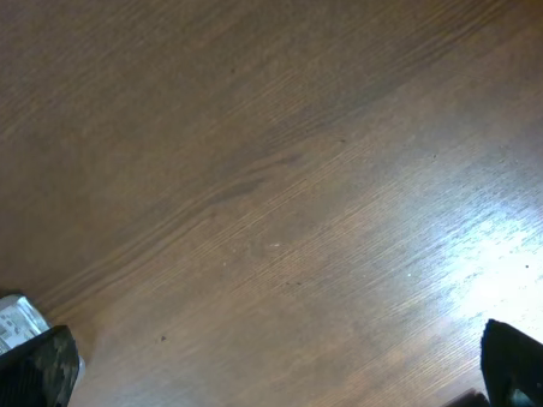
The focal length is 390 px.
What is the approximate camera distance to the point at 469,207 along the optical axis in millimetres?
381

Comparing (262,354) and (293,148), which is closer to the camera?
(293,148)

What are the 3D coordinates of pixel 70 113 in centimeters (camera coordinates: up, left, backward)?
(8.6, 19.1, -36.5)

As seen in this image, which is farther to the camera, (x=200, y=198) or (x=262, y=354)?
(x=262, y=354)

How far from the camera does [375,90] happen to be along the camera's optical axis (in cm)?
36.3

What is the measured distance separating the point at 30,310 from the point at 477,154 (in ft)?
1.516

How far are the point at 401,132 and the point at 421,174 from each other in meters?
0.045

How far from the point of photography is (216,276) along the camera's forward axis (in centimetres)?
39.1

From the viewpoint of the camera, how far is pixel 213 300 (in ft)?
1.297

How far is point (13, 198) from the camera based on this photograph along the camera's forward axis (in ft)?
1.240

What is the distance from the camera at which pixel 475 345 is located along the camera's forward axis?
1.329 feet

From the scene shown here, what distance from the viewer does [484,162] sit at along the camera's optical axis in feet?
1.228

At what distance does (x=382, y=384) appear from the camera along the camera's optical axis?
412 mm

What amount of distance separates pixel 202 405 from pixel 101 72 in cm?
35.4

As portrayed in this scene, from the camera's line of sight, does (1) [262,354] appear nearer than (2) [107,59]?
No

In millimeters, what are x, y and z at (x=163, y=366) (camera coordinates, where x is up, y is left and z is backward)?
(-172, 114, -407)

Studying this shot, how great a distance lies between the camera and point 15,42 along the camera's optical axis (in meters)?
0.355

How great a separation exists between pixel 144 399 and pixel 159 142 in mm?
274

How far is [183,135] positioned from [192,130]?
0.034ft

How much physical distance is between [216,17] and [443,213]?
0.929 ft

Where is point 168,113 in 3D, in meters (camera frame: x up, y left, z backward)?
(0.085, 0.097, -0.366)
